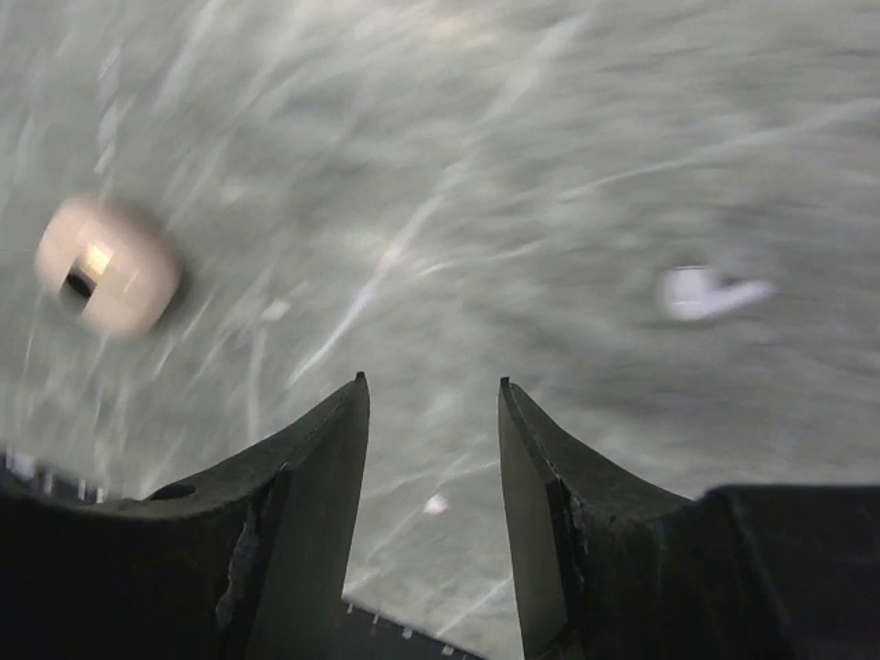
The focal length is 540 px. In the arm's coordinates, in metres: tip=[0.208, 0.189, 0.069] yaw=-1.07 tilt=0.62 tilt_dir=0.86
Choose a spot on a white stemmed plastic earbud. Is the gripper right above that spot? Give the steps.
White stemmed plastic earbud: at (695, 294)
Spot straight below the gripper: (476, 329)
Offset right in the image: about 0.075 m
Offset up in the image: about 0.017 m
Image right, in the arm's axes = (cos(yaw), sin(yaw)) = (cos(-1.07), sin(-1.07)) = (0.480, -0.877)
Image up, in the arm's axes = (-sin(yaw), cos(yaw)) = (0.877, 0.480)
Move = offset right * image right + offset up * image up = 0.075 * (0.480, -0.877) + 0.017 * (0.877, 0.480) = (0.051, -0.058) m
New position = tip + move = (0.208, 0.189) + (0.051, -0.058) = (0.259, 0.131) m
Distance to move = sqrt(0.051^2 + (-0.058)^2) = 0.077 m
Lined up (within 0.02 m)? 0.077 >= 0.02, so no
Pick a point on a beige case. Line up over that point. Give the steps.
Beige case: at (105, 261)
Spot straight below the gripper: (476, 329)
Offset right in the image: about -0.141 m
Offset up in the image: about 0.024 m
Image right, in the arm's axes = (cos(yaw), sin(yaw)) = (cos(-1.07), sin(-1.07)) = (0.480, -0.877)
Image up, in the arm's axes = (-sin(yaw), cos(yaw)) = (0.877, 0.480)
Move = offset right * image right + offset up * image up = -0.141 * (0.480, -0.877) + 0.024 * (0.877, 0.480) = (-0.047, 0.135) m
New position = tip + move = (0.208, 0.189) + (-0.047, 0.135) = (0.161, 0.324) m
Distance to move = sqrt((-0.047)^2 + 0.135^2) = 0.143 m
Lined up already (within 0.02 m)? 0.143 >= 0.02, so no
